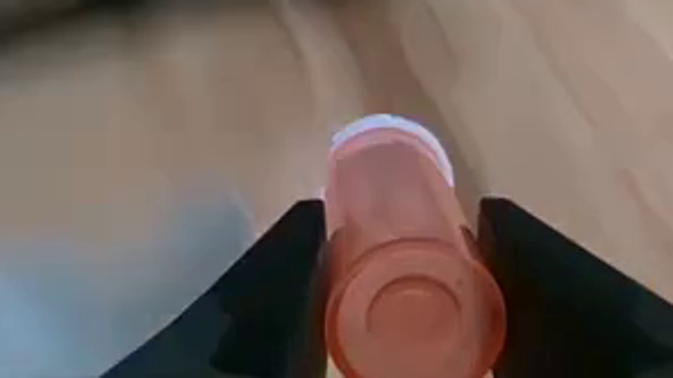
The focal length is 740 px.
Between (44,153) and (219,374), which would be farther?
(44,153)

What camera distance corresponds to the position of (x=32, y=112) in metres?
0.53

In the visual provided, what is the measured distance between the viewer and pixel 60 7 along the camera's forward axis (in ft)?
1.94

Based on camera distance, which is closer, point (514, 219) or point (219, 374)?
point (219, 374)

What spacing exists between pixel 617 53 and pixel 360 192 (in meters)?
0.41

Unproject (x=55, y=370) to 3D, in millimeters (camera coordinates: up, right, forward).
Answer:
(-90, -141, 384)

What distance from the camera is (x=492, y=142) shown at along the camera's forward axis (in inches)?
17.08

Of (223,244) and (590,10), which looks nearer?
(223,244)

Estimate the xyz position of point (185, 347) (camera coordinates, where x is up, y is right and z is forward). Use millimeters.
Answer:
(-13, -13, 66)

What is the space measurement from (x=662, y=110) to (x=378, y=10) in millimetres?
213

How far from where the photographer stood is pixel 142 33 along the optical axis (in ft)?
1.89

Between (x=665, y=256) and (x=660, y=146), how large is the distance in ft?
0.24

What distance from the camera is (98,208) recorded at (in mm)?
461

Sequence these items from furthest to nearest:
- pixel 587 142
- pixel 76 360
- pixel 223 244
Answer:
pixel 587 142 → pixel 76 360 → pixel 223 244

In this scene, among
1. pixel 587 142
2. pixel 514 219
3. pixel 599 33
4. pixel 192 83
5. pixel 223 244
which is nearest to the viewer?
pixel 514 219

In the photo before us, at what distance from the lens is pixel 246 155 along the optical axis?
0.47 metres

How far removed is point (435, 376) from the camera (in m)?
0.09

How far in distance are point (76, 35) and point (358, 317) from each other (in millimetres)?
560

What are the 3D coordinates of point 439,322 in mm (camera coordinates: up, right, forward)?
(-15, 12, 88)

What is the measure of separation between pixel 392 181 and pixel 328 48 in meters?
0.42

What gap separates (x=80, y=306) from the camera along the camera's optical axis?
14.78 inches

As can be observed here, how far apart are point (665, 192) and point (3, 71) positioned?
484mm

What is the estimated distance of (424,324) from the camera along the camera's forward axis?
8.8 cm
